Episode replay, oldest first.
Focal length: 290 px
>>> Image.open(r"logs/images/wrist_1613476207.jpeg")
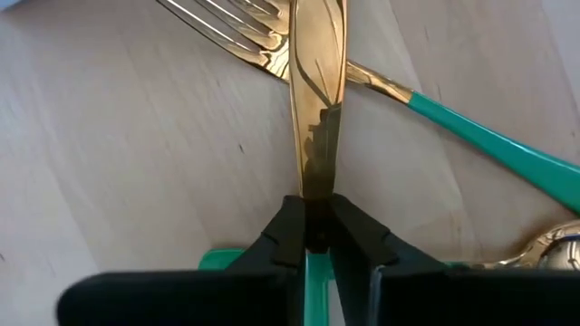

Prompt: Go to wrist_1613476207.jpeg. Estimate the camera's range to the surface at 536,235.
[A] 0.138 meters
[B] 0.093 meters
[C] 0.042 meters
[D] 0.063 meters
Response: B

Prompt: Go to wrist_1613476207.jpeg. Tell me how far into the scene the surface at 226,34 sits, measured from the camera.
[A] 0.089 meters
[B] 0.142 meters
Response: A

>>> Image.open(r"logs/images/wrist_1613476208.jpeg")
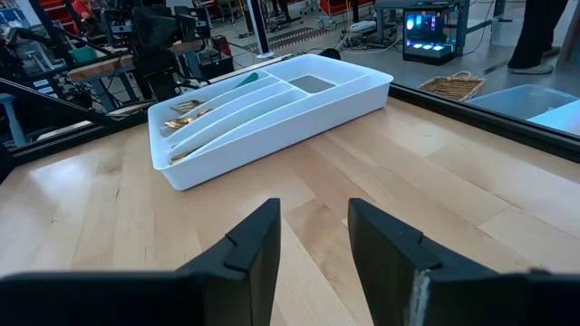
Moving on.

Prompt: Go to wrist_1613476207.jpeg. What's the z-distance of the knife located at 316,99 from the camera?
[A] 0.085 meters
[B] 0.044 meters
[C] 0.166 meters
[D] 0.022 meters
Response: A

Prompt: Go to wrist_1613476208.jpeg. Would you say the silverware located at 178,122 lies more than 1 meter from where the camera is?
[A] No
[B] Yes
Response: A

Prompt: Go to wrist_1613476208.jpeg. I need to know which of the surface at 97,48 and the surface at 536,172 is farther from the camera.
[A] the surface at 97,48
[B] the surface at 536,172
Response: A

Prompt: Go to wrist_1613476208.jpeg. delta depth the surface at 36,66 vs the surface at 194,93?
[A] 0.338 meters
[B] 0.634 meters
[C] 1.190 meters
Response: C

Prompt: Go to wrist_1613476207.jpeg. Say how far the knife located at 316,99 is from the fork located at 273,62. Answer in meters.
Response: 0.017 meters

